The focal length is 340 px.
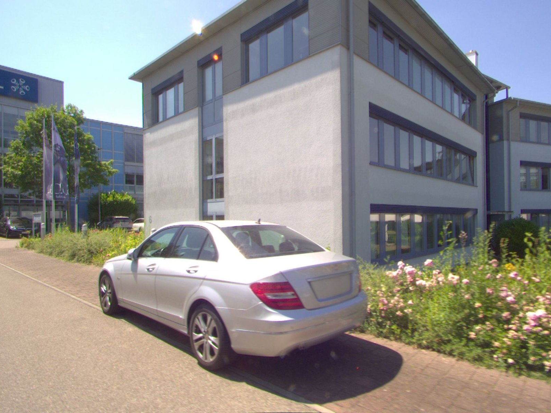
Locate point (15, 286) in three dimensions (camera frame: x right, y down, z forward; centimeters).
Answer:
(-551, 164, 730)

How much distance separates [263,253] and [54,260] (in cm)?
1090

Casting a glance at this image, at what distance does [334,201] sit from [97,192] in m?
35.0

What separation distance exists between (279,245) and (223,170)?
40.6 feet

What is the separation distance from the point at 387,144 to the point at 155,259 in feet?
33.9

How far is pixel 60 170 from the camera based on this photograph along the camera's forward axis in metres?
17.1

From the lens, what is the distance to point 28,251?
14158 mm

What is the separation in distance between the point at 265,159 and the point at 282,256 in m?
8.91

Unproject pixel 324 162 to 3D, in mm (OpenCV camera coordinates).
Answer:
(1485, -1273, 10251)

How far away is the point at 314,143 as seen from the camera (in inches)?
414

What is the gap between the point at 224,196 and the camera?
1387 cm

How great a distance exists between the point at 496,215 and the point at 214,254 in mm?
24513

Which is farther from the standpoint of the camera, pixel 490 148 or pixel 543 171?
pixel 543 171

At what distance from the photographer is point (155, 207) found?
1836cm

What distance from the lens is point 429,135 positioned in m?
14.5

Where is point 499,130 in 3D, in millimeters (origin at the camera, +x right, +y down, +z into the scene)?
(15059, -4896, 22405)

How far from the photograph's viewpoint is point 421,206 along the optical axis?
44.7 ft

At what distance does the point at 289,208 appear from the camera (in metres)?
11.2

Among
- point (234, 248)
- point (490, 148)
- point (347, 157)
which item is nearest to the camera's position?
point (234, 248)

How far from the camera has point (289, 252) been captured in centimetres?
361

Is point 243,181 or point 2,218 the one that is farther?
point 2,218

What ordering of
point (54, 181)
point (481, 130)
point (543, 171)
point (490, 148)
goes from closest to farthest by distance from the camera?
point (54, 181), point (481, 130), point (490, 148), point (543, 171)

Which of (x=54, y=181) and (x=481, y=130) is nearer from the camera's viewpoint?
(x=54, y=181)
